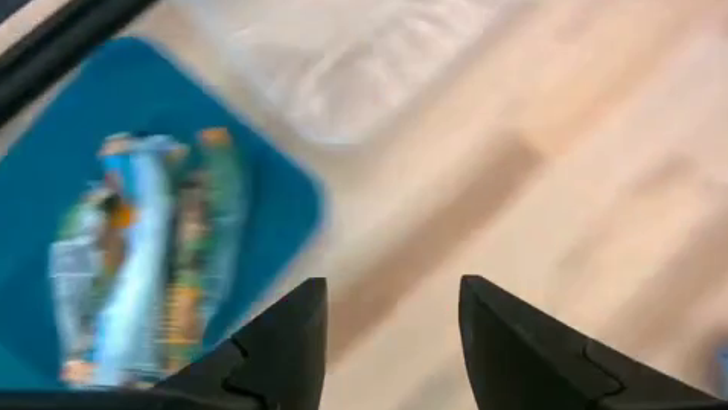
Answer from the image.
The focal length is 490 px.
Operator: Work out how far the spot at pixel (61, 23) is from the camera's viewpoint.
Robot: 271 mm
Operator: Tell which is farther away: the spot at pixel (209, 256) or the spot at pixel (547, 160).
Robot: the spot at pixel (547, 160)
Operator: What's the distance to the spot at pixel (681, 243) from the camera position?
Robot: 311 mm
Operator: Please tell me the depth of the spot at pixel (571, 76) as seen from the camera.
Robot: 309 mm
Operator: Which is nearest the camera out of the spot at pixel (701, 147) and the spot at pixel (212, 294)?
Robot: the spot at pixel (212, 294)
